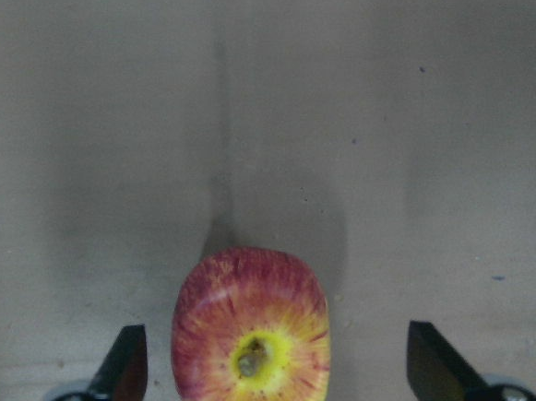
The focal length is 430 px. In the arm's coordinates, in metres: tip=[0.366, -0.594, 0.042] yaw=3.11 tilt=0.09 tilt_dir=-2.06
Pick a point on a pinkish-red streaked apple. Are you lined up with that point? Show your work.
Pinkish-red streaked apple: at (251, 336)
Spot straight below the gripper: (275, 337)
Gap right in the picture ≈ -0.009 m
Gap up in the picture ≈ 0.007 m
Picture right, in the arm's axes = (cos(yaw), sin(yaw)) = (cos(3.11), sin(3.11)) = (-1.000, 0.032)
Picture up, in the arm's axes = (-sin(yaw), cos(yaw)) = (-0.032, -1.000)
Move = gap right × picture right + gap up × picture up = -0.009 × (-1.000, 0.032) + 0.007 × (-0.032, -1.000) = (0.009, -0.007) m
Target = tip + move = (0.366, -0.594) + (0.009, -0.007) = (0.375, -0.601) m
Distance to move = √(0.009² + (-0.007)²) = 0.011 m
Lined up (within 0.02 m)? 0.011 < 0.02, so yes
